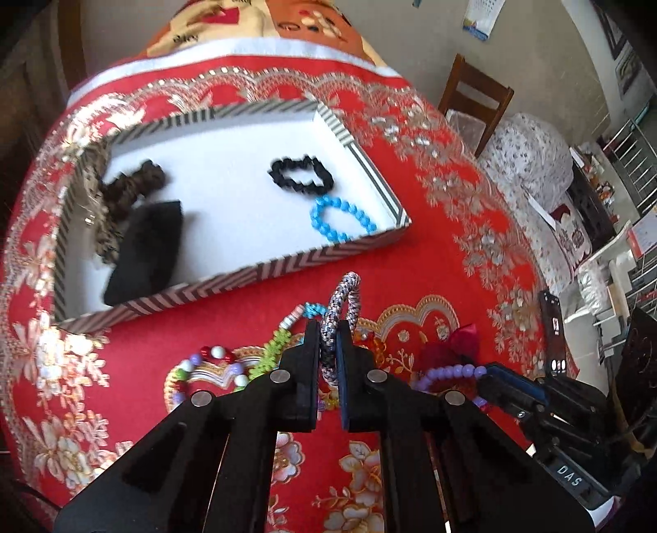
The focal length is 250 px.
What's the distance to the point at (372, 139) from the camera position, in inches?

13.5 inches.

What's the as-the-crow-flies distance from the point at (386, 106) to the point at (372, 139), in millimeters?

142 millimeters.

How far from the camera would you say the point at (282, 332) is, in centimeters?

18.4 centimeters.

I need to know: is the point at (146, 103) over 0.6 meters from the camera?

No.

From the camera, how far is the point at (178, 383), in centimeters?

15.0 centimeters.

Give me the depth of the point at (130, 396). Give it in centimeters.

13.6 centimeters.

